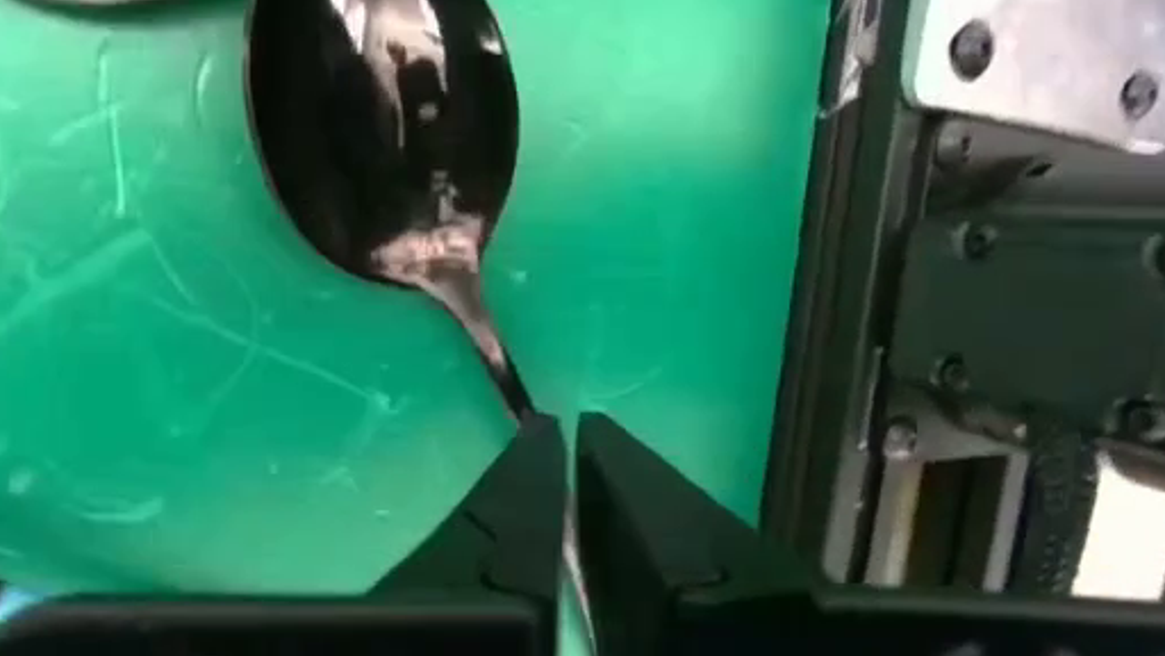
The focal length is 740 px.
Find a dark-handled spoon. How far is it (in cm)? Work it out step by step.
Pixel: (381, 80)
Opposite edges: (267, 171), (515, 158)
Span in pixels = √((515 − 267)² + (171 − 158)²) = 248 px
Actual span ≈ 3.9 cm
Depth = focal length × actual span / span in pixels = 740 × 3.9 / 248 = 11.6 cm
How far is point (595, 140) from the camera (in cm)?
13.0
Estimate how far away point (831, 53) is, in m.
0.148
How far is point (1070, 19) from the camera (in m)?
0.146
